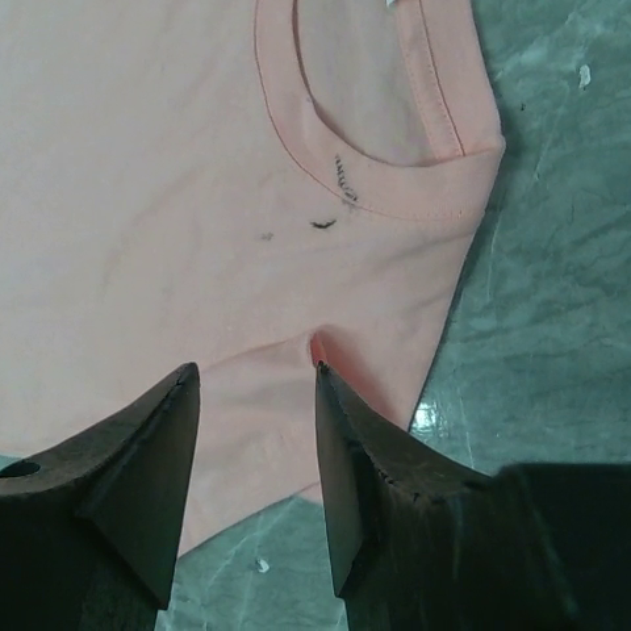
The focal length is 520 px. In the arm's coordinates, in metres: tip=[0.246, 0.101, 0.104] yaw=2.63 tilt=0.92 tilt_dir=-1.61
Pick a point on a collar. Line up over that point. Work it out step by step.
Collar: at (368, 184)
Going straight down, the gripper lands at: (373, 337)
Gap right in the image ≈ -0.003 m
Gap up in the image ≈ 0.067 m
Image right, in the arm's axes = (cos(yaw), sin(yaw)) = (cos(2.63), sin(2.63)) = (-0.872, 0.490)
Image up, in the arm's axes = (-sin(yaw), cos(yaw)) = (-0.490, -0.872)
Move = gap right × image right + gap up × image up = -0.003 × (-0.872, 0.490) + 0.067 × (-0.490, -0.872) = (-0.030, -0.060) m
Target = tip + move = (0.246, 0.101) + (-0.030, -0.060) = (0.216, 0.041) m
Length of the move = √((-0.030)² + (-0.060)²) = 0.067 m
Lined up already (within 0.02 m)? 0.067 ≥ 0.02, so no
